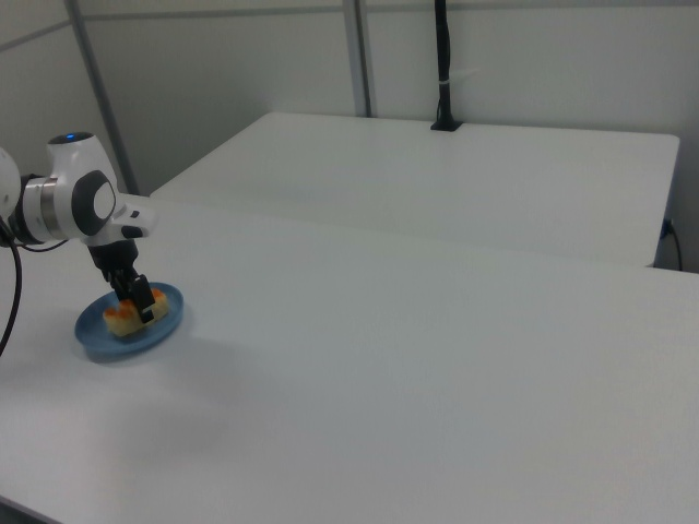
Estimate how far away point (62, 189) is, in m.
0.967
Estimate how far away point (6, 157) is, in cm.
77.2
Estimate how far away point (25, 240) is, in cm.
99.8
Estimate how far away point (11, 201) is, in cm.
78.0
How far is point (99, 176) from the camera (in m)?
1.025
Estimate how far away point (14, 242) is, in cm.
100.0
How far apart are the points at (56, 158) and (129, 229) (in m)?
0.159
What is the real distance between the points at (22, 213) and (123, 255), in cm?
20.0
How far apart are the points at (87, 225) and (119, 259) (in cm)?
15.3
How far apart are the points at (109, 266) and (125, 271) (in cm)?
2.6
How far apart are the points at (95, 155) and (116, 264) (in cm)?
19.6
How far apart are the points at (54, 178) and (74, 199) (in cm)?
5.3
